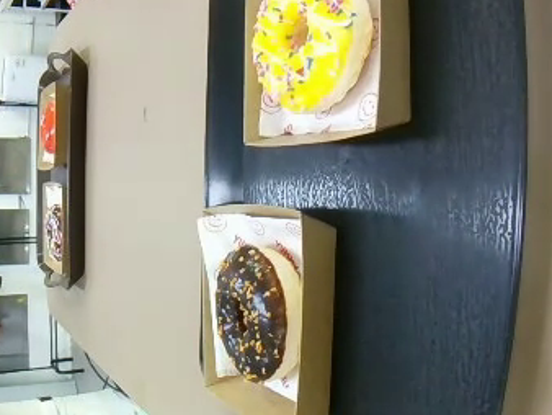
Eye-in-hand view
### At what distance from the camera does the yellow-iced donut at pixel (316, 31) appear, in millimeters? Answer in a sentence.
The distance from the camera to the yellow-iced donut at pixel (316, 31) is 329mm.

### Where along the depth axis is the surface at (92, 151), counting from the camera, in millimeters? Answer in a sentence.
The surface at (92, 151) lies at roughly 856mm from the camera.

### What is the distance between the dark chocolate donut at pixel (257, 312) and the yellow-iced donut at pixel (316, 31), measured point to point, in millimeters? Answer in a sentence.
The distance of the dark chocolate donut at pixel (257, 312) from the yellow-iced donut at pixel (316, 31) is about 180mm.

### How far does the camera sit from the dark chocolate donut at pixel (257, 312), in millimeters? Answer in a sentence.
Looking through the camera, the dark chocolate donut at pixel (257, 312) is about 382mm away.

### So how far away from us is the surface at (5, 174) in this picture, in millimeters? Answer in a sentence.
The distance from the camera to the surface at (5, 174) is 4022mm.

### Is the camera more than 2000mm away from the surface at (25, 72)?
Yes.

